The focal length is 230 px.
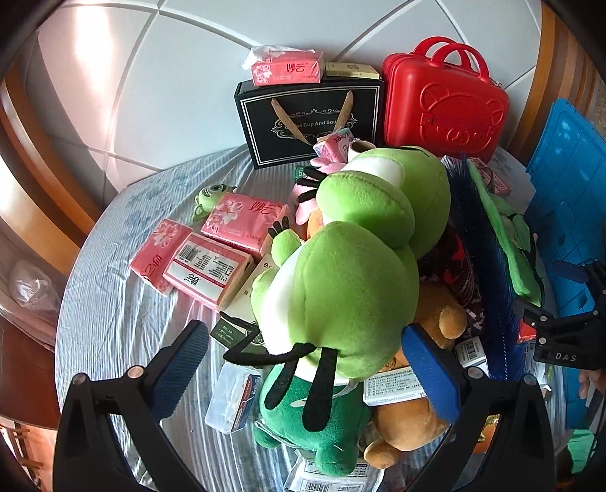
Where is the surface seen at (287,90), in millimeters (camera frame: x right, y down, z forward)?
(-26, -281, 320)

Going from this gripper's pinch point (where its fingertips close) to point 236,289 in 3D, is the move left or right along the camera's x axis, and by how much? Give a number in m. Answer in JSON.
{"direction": "left", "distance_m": 0.086}

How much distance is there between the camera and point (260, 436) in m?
0.191

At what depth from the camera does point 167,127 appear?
42.6 cm

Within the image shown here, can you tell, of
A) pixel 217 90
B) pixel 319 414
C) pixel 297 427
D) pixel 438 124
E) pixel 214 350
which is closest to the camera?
pixel 319 414

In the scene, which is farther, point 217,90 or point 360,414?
point 217,90

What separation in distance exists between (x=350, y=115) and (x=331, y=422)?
1.524ft

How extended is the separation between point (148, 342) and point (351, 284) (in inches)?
13.85

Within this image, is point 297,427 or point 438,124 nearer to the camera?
point 297,427

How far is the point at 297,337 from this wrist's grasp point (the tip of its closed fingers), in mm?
30

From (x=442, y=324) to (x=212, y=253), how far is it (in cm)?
28.0

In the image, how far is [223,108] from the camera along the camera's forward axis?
430 millimetres

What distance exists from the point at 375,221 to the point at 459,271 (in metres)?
0.111

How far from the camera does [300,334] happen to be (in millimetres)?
99

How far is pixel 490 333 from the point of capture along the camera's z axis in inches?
6.52

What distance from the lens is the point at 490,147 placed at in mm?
360

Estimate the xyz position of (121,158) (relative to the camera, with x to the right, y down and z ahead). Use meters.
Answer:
(-0.487, -0.265, 0.440)

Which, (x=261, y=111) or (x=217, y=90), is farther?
(x=217, y=90)

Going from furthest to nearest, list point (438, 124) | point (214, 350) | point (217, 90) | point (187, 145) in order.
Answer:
point (187, 145) > point (217, 90) > point (438, 124) > point (214, 350)

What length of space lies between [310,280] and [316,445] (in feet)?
0.533

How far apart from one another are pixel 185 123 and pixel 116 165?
0.243m

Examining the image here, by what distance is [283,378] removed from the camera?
93 mm

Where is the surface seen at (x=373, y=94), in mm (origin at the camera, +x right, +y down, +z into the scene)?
(129, -301, 339)

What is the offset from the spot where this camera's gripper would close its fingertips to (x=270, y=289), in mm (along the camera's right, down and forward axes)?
(-19, -16, 3)

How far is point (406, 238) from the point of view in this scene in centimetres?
12.4

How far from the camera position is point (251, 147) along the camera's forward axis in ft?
1.362

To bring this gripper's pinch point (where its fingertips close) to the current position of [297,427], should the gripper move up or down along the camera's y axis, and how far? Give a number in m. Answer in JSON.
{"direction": "down", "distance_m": 0.110}
